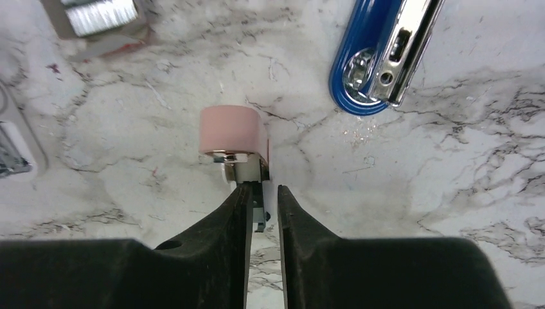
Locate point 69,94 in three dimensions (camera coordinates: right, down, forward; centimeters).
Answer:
(-11.7, -3.5, 15.8)

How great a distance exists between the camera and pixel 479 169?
0.556 ft

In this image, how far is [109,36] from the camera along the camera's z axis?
137 millimetres

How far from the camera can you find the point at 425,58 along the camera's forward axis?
5.69 inches

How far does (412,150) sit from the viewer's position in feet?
0.545

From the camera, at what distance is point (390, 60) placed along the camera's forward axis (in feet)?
0.390

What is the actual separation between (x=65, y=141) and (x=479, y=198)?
264 mm

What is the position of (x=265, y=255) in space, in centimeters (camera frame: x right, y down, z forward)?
(-0.7, 7.2, 20.4)

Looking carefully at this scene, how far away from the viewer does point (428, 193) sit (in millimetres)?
178

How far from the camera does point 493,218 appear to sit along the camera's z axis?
0.184m

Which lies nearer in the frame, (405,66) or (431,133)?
(405,66)

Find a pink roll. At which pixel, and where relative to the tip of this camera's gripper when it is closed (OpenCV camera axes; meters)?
(231, 129), offset (-0.009, -0.028, -0.058)

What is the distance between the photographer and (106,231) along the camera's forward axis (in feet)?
0.653

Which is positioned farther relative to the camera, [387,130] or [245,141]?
[387,130]

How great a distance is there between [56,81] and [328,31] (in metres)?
0.152

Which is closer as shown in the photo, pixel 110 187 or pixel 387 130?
pixel 387 130

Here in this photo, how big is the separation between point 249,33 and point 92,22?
77 mm

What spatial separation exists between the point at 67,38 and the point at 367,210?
0.195 meters
